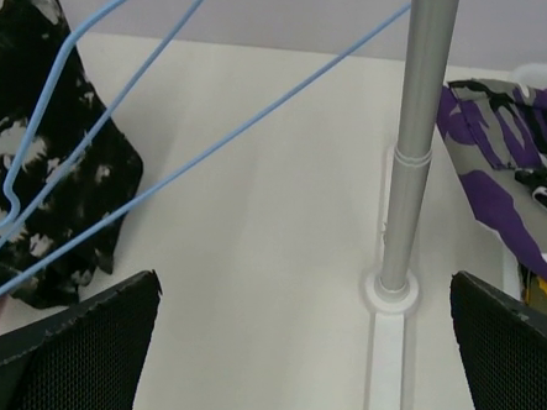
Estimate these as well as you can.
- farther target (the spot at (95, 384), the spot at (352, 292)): The spot at (352, 292)
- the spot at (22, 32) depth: 406 mm
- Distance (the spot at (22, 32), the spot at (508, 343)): 430 mm
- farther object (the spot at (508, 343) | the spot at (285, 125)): The spot at (285, 125)
